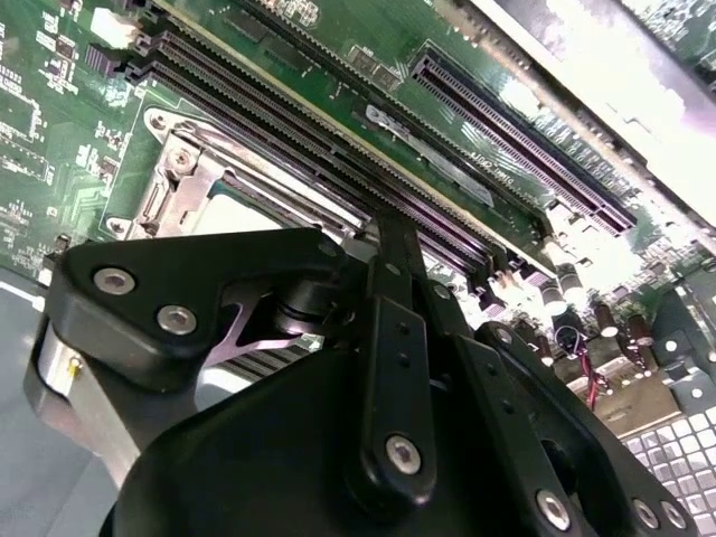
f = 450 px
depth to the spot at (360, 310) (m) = 0.102
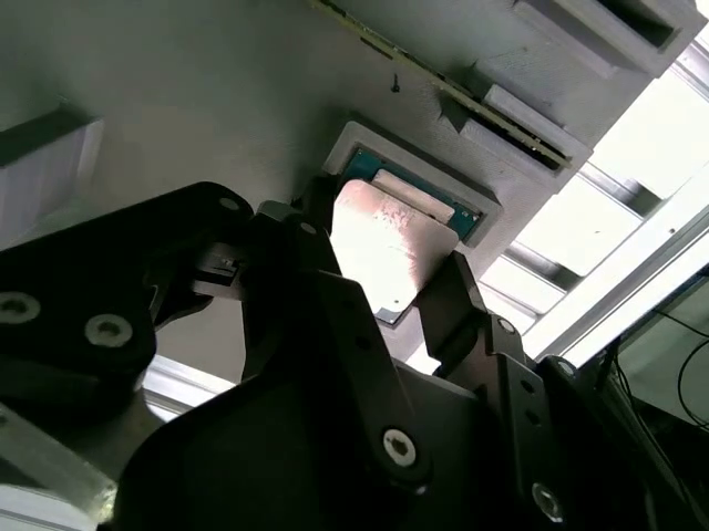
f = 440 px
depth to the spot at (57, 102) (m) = 0.137
